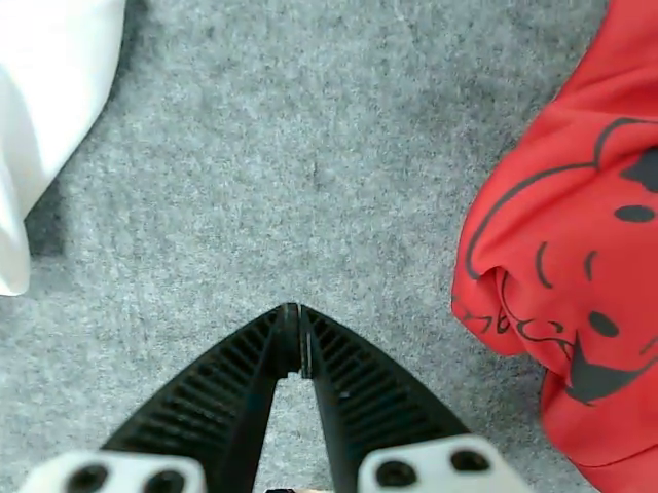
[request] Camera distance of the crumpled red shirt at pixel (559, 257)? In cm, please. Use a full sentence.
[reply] The range from the camera to the crumpled red shirt at pixel (559, 257) is 14.5 centimeters.
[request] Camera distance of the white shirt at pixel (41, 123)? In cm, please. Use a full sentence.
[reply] The range from the camera to the white shirt at pixel (41, 123) is 19.3 centimeters.
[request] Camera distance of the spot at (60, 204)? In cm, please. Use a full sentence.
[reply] The range from the camera to the spot at (60, 204) is 20.7 centimeters.
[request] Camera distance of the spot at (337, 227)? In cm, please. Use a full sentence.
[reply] The range from the camera to the spot at (337, 227) is 20.8 centimeters.
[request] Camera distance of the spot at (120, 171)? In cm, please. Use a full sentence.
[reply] The range from the camera to the spot at (120, 171) is 20.2 centimeters.
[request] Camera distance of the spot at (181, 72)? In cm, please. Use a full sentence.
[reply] The range from the camera to the spot at (181, 72) is 18.9 centimeters.
